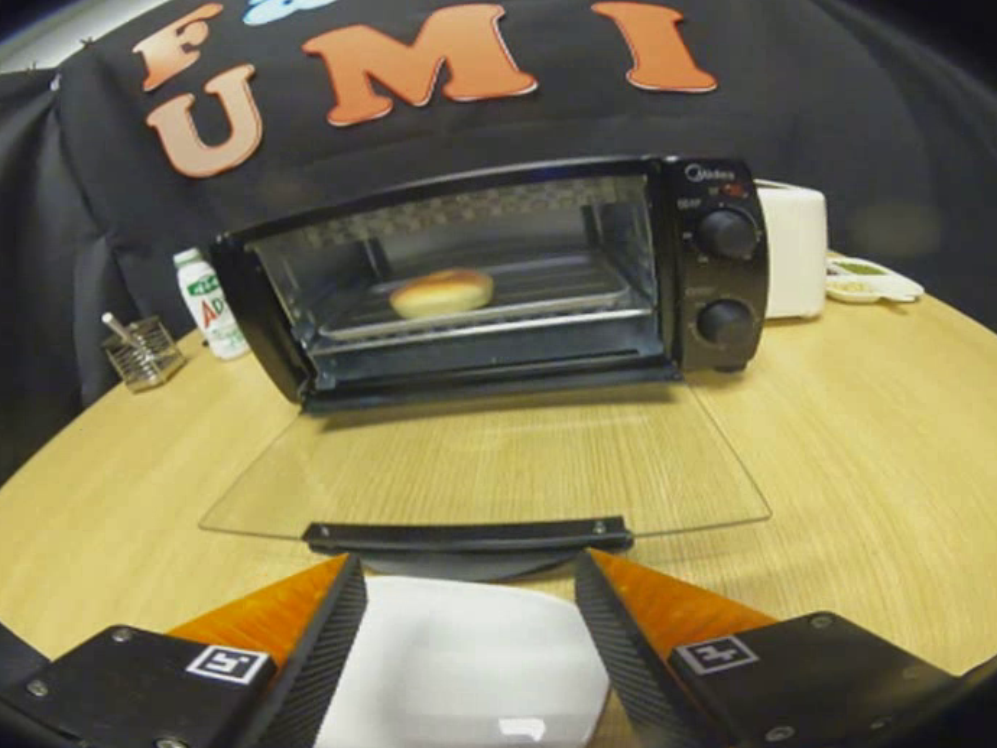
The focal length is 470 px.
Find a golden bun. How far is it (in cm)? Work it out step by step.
Pixel: (442, 293)
Opposite edges: (389, 301), (493, 286)
Apparent size = √((493 - 389)² + (301 - 286)²) = 105 px
Real size ≈ 7.9 cm
Distance = focal length · real size / apparent size = 470 · 7.9 / 105 = 35.4 cm
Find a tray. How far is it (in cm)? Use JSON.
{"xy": [538, 293], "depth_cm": 35.2}
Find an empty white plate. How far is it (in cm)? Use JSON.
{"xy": [460, 683], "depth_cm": 15.4}
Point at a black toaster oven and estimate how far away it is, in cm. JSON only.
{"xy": [714, 270], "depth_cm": 25.5}
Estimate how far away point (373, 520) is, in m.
0.261
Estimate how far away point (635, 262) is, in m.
0.314
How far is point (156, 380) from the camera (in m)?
0.599
